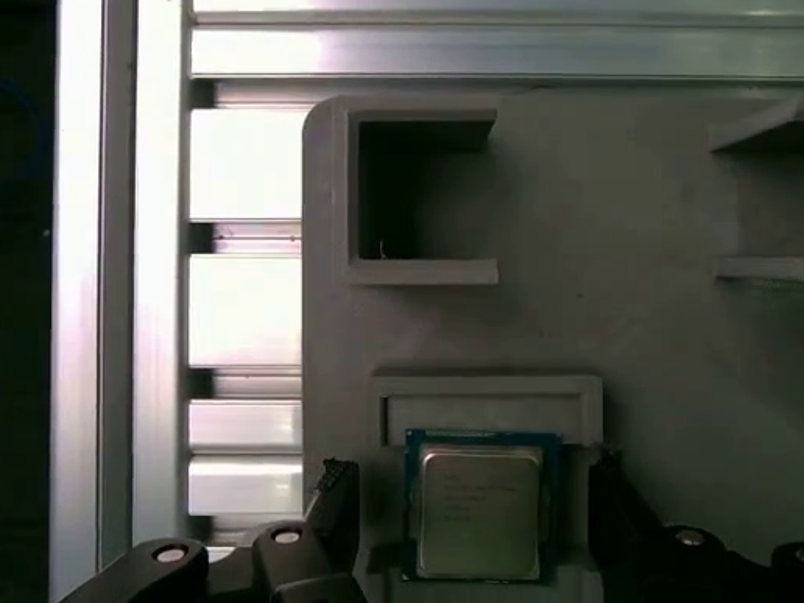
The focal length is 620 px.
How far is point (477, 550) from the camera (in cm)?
14.7
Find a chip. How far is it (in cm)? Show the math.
Pixel: (480, 486)
Edges: (407, 504), (554, 508)
Span in pixels = √((554 − 407)² + (508 − 504)²) = 147 px
Real span ≈ 3.6 cm
Distance = focal length × real span / span in pixels = 620 × 3.6 / 147 = 15.2 cm
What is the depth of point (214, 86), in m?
0.17
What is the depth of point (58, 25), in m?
0.17
